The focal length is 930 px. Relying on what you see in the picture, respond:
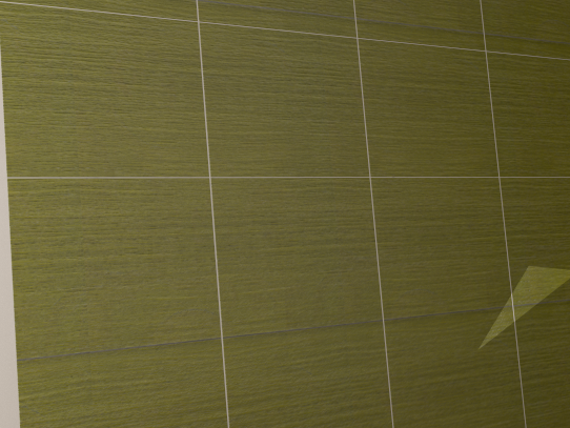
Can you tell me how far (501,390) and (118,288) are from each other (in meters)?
1.29

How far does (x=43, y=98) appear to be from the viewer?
7.25 ft

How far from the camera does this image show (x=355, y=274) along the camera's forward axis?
263 cm

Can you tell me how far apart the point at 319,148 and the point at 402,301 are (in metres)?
0.51

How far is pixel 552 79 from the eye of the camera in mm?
3167

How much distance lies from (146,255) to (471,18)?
1.38 m

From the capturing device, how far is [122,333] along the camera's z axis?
7.36 ft

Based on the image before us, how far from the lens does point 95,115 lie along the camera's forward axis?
89.5 inches

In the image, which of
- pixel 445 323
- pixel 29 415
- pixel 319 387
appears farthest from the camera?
pixel 445 323

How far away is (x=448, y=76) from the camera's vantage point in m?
2.91

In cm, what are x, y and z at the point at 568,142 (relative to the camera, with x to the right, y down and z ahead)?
(97, -25, 317)

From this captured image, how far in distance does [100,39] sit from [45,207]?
1.46ft

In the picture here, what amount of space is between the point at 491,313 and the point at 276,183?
854 mm

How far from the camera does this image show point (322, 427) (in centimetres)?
251

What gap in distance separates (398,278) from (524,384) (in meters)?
0.59

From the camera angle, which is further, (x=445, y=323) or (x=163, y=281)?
(x=445, y=323)

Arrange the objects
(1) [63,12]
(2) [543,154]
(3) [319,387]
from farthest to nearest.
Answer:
(2) [543,154] > (3) [319,387] > (1) [63,12]

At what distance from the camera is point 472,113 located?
295 centimetres

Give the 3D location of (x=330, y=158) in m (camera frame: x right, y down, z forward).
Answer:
(0.13, -0.16, 2.63)

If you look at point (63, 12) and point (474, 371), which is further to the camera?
point (474, 371)

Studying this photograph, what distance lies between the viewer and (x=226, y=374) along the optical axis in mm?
2379

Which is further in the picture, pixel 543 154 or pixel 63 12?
pixel 543 154

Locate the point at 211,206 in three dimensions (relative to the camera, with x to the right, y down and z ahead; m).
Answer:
(-0.19, -0.02, 2.41)
